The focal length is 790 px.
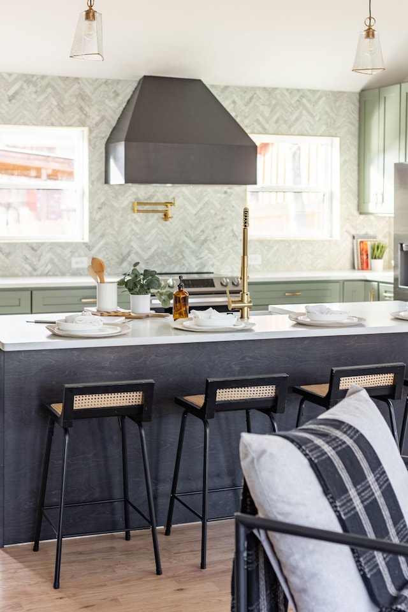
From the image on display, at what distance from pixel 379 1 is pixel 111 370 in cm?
345

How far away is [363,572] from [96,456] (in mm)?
1742

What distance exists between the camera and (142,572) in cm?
295

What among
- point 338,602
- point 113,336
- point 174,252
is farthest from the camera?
point 174,252

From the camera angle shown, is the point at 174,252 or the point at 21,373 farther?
the point at 174,252

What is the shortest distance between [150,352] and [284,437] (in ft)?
5.05

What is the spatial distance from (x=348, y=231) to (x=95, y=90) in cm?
248

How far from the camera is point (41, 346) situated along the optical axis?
3.06 metres

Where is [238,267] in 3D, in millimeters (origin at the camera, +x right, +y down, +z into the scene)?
(282, -319, 6496)

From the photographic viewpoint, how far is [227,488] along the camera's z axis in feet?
10.6

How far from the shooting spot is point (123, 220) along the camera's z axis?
614cm

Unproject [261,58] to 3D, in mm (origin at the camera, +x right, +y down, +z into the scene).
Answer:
(434, -1882, 5969)

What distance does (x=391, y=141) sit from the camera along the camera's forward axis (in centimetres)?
634

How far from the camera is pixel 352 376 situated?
3162 millimetres

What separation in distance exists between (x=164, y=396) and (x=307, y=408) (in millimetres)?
718

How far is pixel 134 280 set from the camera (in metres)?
3.78

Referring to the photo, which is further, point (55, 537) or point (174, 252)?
point (174, 252)

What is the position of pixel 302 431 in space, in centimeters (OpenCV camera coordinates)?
(24, 30, 190)

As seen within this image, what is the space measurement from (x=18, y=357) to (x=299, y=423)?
48.4 inches

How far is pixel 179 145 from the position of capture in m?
5.61

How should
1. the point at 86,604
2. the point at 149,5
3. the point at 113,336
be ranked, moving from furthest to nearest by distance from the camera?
the point at 149,5, the point at 113,336, the point at 86,604

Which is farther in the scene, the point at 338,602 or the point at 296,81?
the point at 296,81

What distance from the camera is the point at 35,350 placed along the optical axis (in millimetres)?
3146
